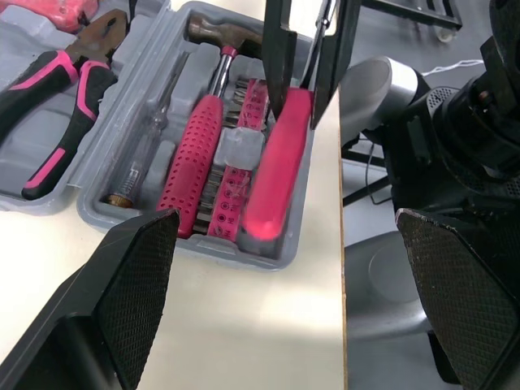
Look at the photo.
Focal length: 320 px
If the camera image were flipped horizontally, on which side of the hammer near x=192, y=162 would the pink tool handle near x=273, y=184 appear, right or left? left
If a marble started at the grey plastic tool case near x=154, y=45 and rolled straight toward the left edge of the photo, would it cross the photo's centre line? no
